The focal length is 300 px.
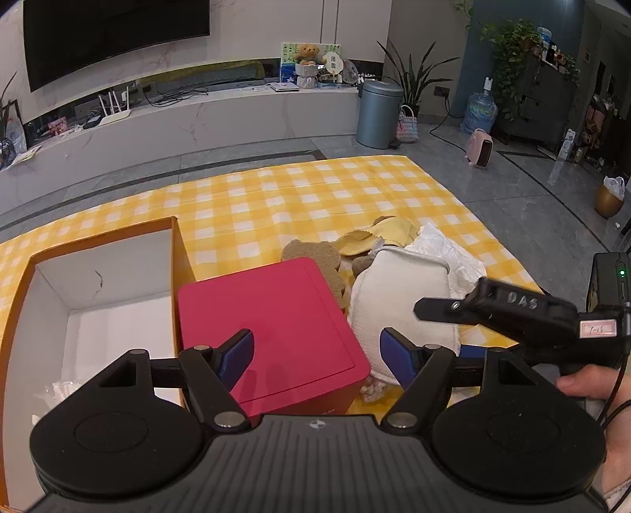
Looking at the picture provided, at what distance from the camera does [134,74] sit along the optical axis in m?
1.240

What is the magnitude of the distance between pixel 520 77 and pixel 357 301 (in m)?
2.839

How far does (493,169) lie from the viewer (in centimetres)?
172.1

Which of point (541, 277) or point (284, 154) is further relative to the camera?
point (284, 154)

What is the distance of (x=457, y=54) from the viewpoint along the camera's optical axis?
5.810 ft

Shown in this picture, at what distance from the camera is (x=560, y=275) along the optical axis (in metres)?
1.039

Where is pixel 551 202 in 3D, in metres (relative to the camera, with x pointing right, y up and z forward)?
(1.611, 0.418, 1.532)

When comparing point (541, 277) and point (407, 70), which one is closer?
point (541, 277)

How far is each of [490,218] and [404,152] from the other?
0.704m

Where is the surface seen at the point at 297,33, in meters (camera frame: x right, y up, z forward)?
(-0.122, 1.424, 1.423)

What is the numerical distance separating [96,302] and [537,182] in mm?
2518

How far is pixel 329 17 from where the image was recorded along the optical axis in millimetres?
1391

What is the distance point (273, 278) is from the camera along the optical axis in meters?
0.236

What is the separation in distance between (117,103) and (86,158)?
371 mm

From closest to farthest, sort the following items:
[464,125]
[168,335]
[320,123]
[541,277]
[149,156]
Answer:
[168,335], [541,277], [149,156], [320,123], [464,125]

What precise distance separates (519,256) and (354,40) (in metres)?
1.659

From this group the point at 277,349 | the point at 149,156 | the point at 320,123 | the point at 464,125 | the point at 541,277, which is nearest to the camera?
the point at 277,349

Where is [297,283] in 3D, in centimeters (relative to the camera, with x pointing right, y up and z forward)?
(-1.6, -1.6, 23.4)

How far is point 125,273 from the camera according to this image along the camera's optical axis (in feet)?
1.006

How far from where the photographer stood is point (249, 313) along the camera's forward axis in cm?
21.1

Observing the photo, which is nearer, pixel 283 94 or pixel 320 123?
pixel 283 94

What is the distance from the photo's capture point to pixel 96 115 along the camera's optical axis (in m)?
1.262

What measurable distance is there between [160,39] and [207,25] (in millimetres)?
275
